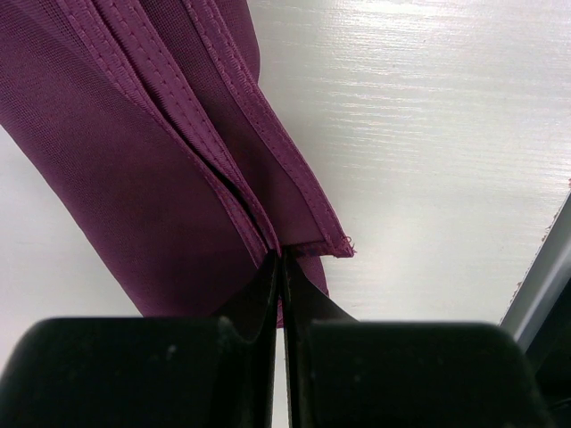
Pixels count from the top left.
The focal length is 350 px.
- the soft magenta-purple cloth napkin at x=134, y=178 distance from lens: 12.2 centimetres
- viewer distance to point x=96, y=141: 11.5 centimetres
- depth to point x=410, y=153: 13.1 centimetres
